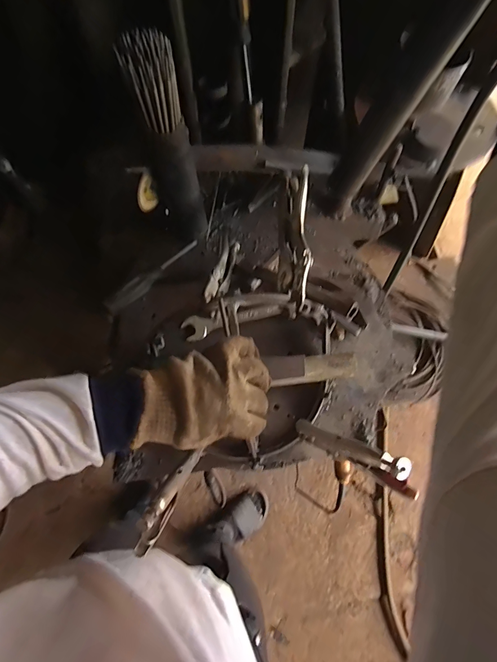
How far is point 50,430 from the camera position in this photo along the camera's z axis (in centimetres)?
28.8

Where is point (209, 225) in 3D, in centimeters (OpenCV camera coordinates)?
(-6.7, -18.4, 63.5)

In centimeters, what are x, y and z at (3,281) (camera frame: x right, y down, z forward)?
(-105.5, -21.2, 156.9)

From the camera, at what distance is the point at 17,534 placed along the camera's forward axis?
3.854 feet

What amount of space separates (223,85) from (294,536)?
1252 millimetres

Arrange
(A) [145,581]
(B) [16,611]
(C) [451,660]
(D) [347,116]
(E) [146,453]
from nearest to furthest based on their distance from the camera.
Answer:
(C) [451,660]
(B) [16,611]
(A) [145,581]
(E) [146,453]
(D) [347,116]

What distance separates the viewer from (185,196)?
1.728 ft

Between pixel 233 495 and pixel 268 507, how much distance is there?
0.403 ft

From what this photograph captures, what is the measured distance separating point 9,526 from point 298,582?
942mm

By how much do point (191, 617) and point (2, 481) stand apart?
19.8 cm

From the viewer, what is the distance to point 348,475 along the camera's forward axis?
73.7 cm

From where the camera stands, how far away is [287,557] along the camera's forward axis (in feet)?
3.871

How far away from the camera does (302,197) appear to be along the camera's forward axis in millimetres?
493

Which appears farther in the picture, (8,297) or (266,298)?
(8,297)

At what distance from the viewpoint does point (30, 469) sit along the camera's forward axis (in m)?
0.285

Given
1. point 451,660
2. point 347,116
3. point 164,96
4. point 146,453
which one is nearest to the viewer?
point 451,660

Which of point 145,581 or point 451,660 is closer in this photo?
point 451,660

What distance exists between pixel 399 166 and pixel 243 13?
0.318 metres

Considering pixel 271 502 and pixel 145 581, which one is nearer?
pixel 145 581

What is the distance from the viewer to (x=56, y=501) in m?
1.232

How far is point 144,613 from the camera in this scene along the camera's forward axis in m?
0.298

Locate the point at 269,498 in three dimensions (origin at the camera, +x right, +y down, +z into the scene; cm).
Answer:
(7.2, 56.8, 123.6)

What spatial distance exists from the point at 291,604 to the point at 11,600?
1.096 m
